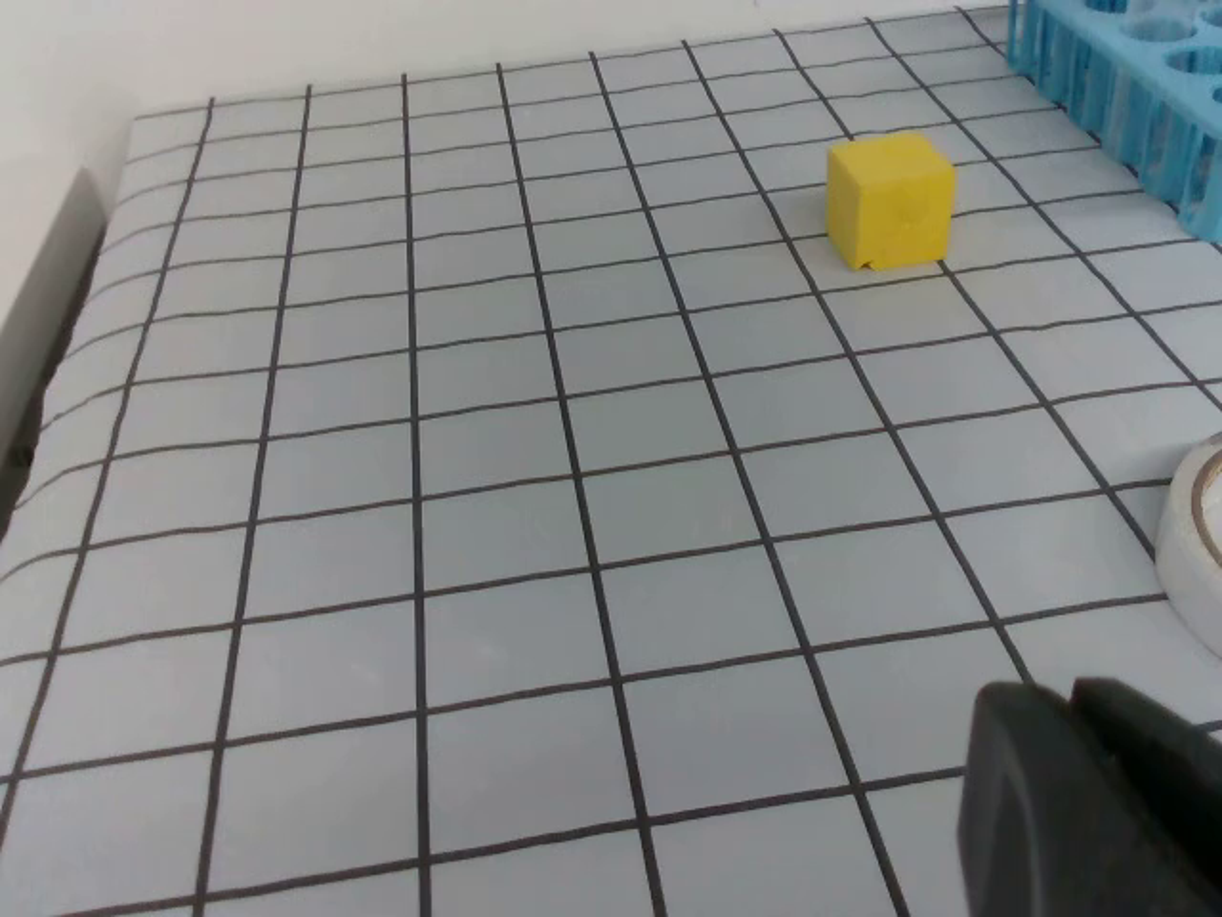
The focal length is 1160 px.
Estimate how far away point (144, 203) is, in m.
0.550
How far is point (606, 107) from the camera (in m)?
0.608
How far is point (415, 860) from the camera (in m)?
0.269
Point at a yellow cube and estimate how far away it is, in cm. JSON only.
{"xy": [888, 201], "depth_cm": 44.4}
